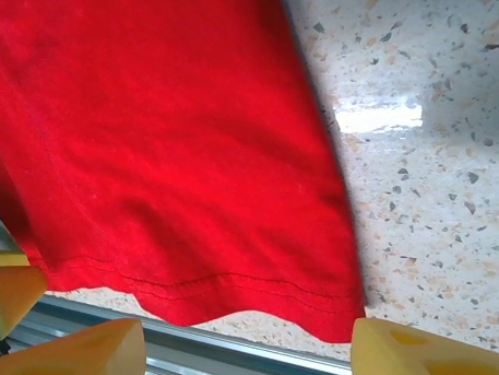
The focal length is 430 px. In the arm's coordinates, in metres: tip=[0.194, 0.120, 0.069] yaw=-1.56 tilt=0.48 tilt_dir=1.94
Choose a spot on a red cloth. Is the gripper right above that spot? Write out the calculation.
Red cloth: pixel (102, 62)
Going straight down, the gripper lands at: (326, 192)
Gap right in the picture ≈ -0.081 m
Gap up in the picture ≈ 0.032 m
Picture right, in the arm's axes = (cos(yaw), sin(yaw)) = (cos(-1.56), sin(-1.56)) = (0.011, -1.000)
Picture up, in the arm's axes = (-sin(yaw), cos(yaw)) = (1.000, 0.011)
Move = gap right × picture right + gap up × picture up = -0.081 × (0.011, -1.000) + 0.032 × (1.000, 0.011) = (0.031, 0.081) m
New position = tip + move = (0.194, 0.120) + (0.031, 0.081) = (0.225, 0.201) m
Length of the move = √(0.031² + 0.081²) = 0.087 m
Lined up (within 0.02 m)? 0.087 ≥ 0.02, so no
